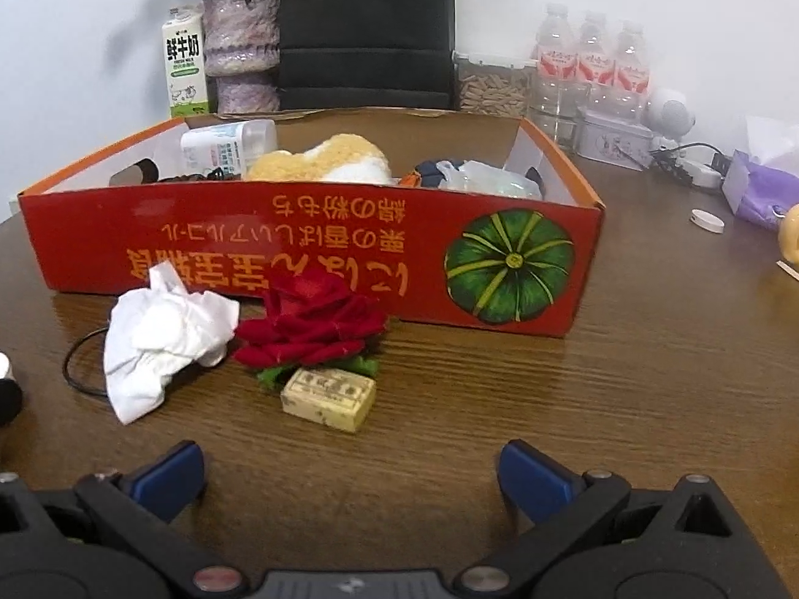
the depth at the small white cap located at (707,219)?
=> Approximately 0.357m
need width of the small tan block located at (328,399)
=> Approximately 0.023m
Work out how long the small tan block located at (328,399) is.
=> Approximately 0.034m
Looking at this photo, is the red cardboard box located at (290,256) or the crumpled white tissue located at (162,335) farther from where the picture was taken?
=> The red cardboard box
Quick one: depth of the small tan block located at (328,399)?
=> Approximately 0.171m
